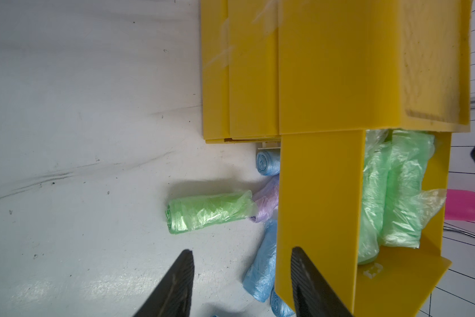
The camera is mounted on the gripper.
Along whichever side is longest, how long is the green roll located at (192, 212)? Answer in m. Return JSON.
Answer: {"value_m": 0.115}
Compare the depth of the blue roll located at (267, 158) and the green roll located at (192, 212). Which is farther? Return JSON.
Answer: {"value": "blue roll"}
